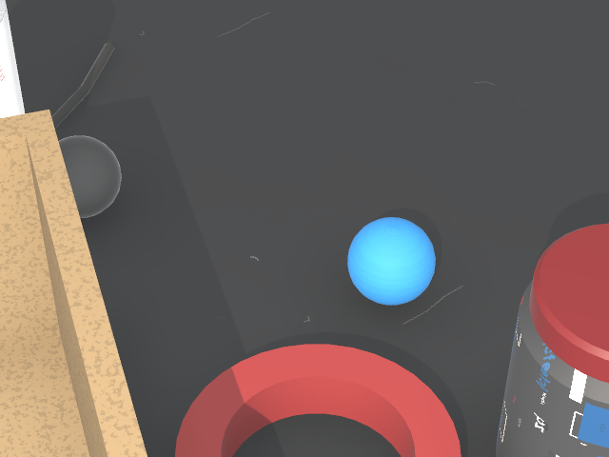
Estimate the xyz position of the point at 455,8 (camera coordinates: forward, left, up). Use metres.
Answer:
(0.790, -0.089, 0.130)

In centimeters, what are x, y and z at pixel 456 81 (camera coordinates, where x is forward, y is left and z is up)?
(73.7, -8.4, 8.1)

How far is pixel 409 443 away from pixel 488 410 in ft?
0.165

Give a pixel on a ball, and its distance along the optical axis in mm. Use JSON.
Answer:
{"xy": [90, 173], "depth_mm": 629}

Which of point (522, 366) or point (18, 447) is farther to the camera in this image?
point (18, 447)

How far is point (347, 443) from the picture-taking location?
0.556 meters

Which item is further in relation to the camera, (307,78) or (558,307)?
(307,78)

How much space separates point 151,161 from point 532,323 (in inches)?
10.54

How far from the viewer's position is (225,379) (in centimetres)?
54.9

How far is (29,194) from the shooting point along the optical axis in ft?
1.753

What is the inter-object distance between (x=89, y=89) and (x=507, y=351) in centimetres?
27.7

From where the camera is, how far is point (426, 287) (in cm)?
60.2

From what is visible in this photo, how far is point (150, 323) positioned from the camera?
604 millimetres

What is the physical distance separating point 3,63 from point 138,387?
14.9 cm

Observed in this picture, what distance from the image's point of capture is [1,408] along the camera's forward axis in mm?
564

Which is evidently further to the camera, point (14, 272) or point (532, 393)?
point (14, 272)

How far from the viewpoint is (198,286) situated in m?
0.622

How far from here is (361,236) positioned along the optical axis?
23.53 inches
